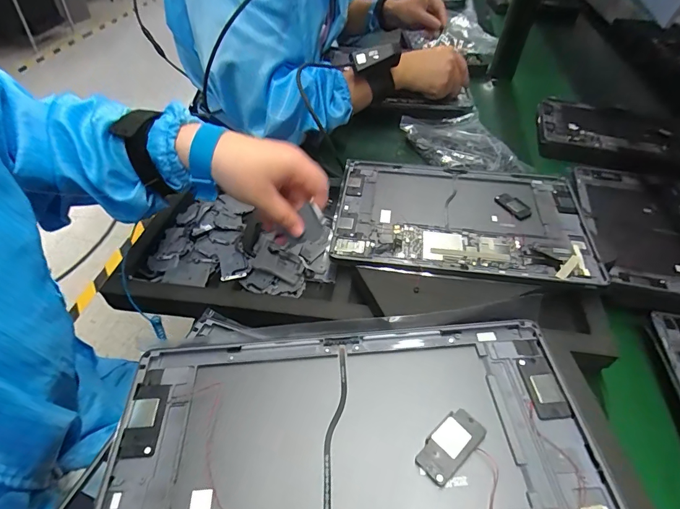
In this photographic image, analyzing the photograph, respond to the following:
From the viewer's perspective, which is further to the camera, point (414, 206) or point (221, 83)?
point (221, 83)

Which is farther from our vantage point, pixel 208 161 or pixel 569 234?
pixel 569 234

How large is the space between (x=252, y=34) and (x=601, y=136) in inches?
21.71

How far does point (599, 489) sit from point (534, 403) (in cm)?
4.7

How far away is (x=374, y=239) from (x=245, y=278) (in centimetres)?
13.7

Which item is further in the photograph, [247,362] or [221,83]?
[221,83]

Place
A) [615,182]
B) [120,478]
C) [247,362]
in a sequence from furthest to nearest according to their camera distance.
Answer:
[615,182]
[247,362]
[120,478]

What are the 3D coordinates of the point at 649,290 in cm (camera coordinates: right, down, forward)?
(29.9, 3.5, 38.1)

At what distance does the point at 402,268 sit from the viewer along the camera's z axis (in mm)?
371

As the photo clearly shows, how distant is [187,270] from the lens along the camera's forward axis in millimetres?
420

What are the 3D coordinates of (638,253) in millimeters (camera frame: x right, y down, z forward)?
(316, -1, 417)

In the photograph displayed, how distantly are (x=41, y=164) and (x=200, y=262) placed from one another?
0.165 m

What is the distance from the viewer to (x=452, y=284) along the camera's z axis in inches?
14.42

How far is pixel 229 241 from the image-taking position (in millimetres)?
446

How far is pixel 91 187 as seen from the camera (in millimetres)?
329

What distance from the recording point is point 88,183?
32.8cm

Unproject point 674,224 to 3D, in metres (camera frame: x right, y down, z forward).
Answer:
(0.388, -0.035, 0.457)

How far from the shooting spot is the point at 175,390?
0.240 metres

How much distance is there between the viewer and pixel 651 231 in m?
0.449

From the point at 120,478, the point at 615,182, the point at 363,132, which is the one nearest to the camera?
the point at 120,478

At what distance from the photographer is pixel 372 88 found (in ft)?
1.950

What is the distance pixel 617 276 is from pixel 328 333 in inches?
12.35

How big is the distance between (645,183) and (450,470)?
531 millimetres
